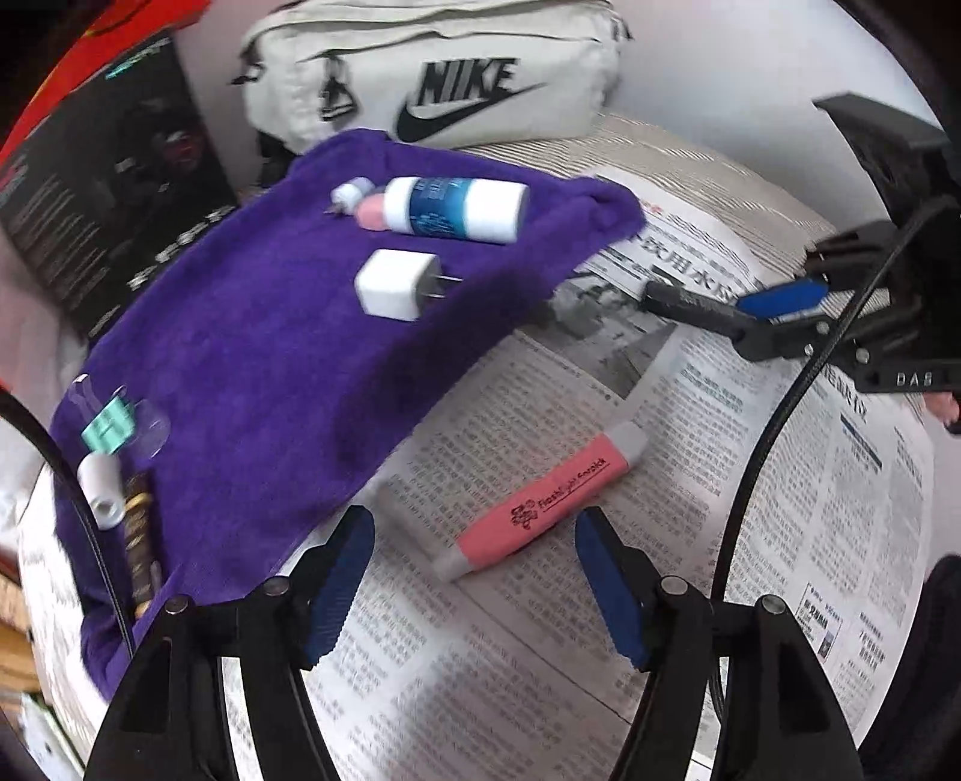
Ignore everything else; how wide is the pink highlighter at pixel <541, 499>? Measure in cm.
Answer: 1.7 centimeters
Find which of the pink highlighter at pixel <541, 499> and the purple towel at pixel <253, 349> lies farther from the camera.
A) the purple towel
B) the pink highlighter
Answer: A
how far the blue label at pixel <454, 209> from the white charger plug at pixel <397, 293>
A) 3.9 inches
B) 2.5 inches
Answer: B
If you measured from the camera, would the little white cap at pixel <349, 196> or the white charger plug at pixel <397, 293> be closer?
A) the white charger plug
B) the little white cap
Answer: A
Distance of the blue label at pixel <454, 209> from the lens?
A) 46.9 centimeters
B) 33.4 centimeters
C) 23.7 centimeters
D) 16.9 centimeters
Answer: D
